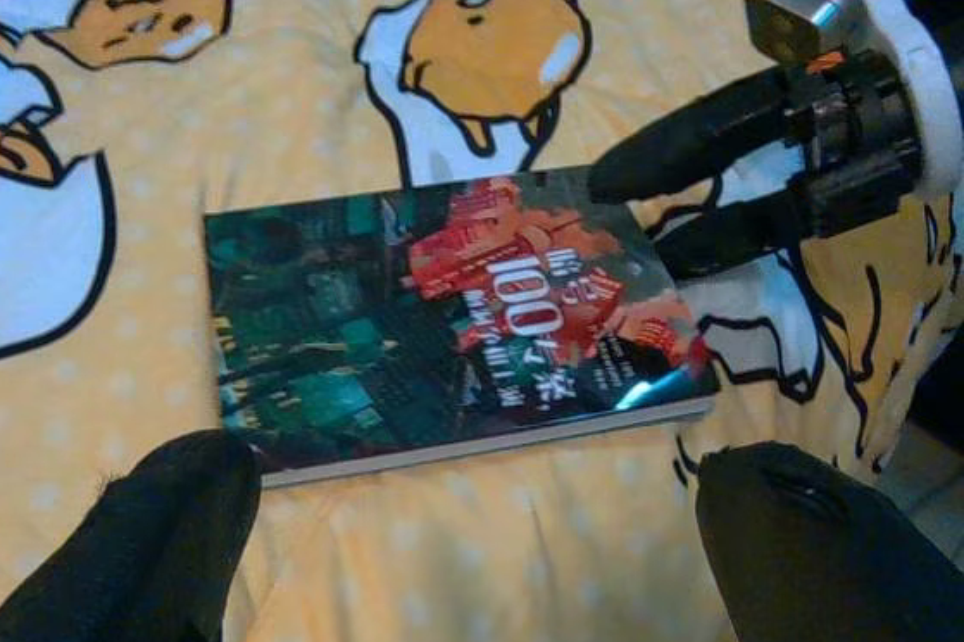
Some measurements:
How long is the book at its longest point (cm)? Round it.
20 centimeters
Say the depth of the book. Give it in cm. Round it.
31 centimeters
